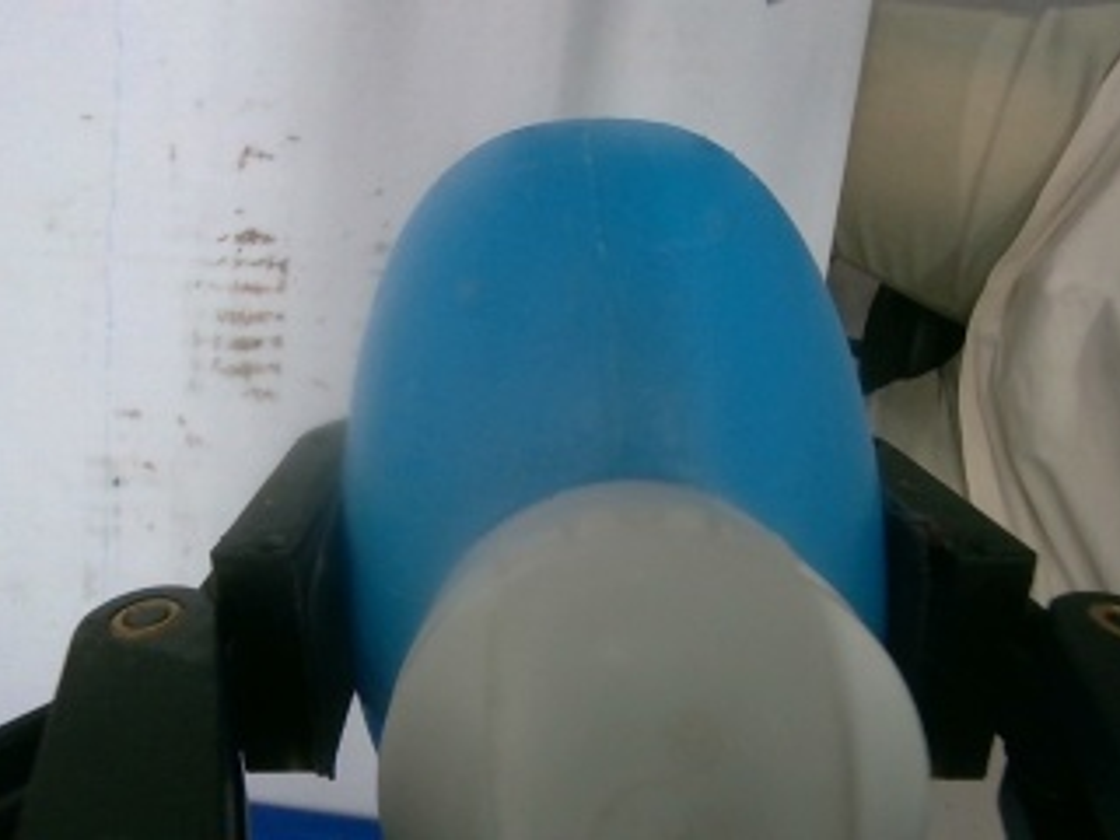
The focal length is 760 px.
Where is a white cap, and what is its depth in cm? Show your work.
Location: (652, 684)
Edges: (407, 659), (887, 659)
Size in the image = 887 - 407 = 480 px
Physical size ≈ 3.7 cm
Distance = focal length * physical size / size in the image = 760 * 3.7 / 480 = 5.9 cm
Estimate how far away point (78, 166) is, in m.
0.312
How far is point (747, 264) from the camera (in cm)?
8.1
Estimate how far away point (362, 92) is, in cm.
30.6
